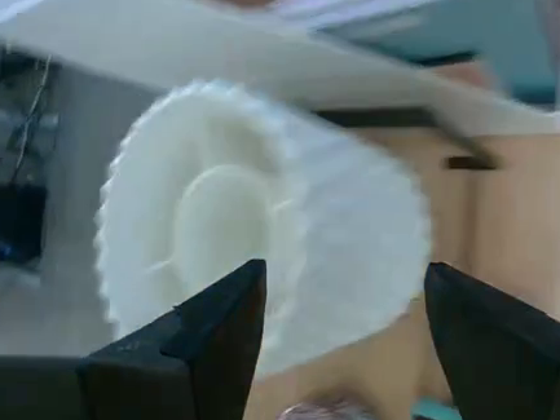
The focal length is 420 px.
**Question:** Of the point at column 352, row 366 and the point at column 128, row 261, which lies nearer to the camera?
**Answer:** The point at column 128, row 261.

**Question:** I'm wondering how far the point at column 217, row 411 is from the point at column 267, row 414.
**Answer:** 245 millimeters.

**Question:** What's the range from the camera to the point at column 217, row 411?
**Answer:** 62 millimeters.

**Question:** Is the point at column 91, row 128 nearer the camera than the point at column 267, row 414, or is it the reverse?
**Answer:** The point at column 267, row 414.

